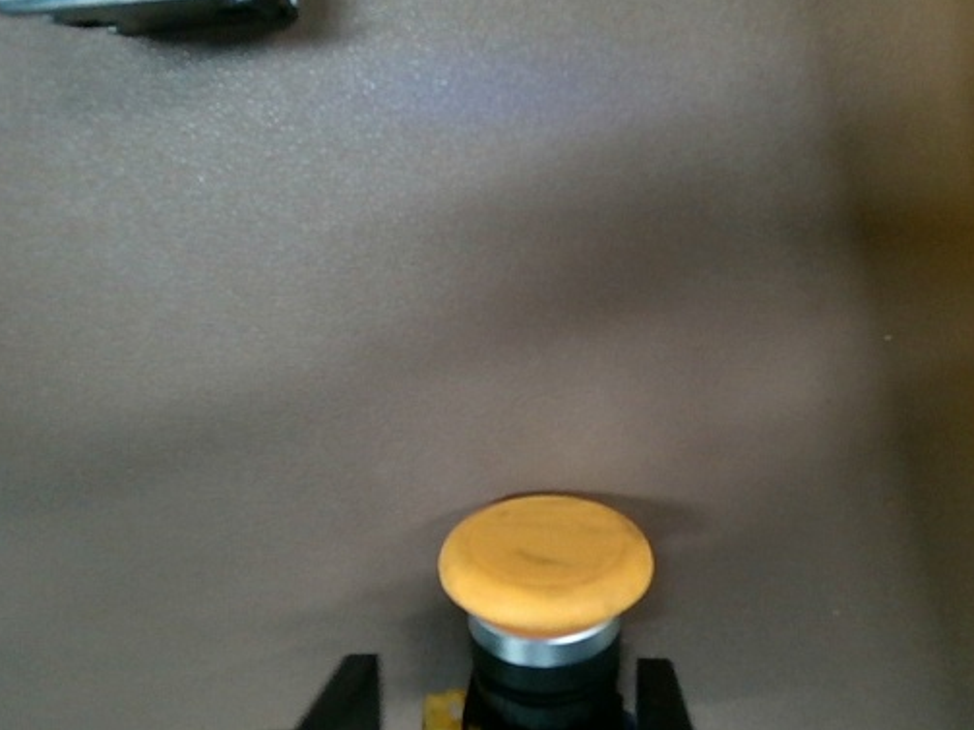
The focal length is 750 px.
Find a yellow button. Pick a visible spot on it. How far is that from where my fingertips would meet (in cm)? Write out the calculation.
Where the fingertips would meet: at (513, 697), depth ≈ 16.4 cm
Yellow button: at (547, 566), depth ≈ 13.5 cm
Ahead = object depth - fingertip depth = 13.5 - 16.4 = -2.9 cm
Right of the fingertips ≈ 0.8 cm
Down from the fingertips ≈ -3.4 cm
Total distance = √(ahead² + right² + down²) = √((-2.9)² + 0.8² + (-3.4)²) = 4.5 cm
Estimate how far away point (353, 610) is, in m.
0.162
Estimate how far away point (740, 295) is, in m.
0.137
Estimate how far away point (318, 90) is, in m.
0.128
